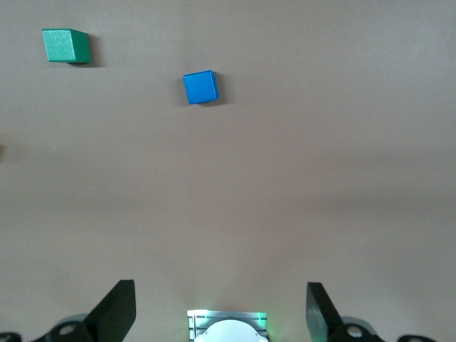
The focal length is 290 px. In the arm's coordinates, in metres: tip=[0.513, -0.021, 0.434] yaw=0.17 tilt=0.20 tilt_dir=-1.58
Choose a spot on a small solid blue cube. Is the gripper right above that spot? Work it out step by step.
Small solid blue cube: at (200, 84)
Spot straight below the gripper: (243, 145)
Gap right in the picture ≈ -0.071 m
Gap up in the picture ≈ 0.115 m
Picture right, in the arm's axes = (cos(yaw), sin(yaw)) = (cos(0.17), sin(0.17)) = (0.986, 0.169)
Picture up, in the arm's axes = (-sin(yaw), cos(yaw)) = (-0.169, 0.986)
Move = gap right · picture right + gap up · picture up = -0.071 · (0.986, 0.169) + 0.115 · (-0.169, 0.986) = (-0.089, 0.101) m
New position = tip + move = (0.513, -0.021) + (-0.089, 0.101) = (0.424, 0.080) m
Distance to move = √((-0.089)² + 0.101²) = 0.135 m
Lined up (within 0.02 m)? 0.135 ≥ 0.02, so no
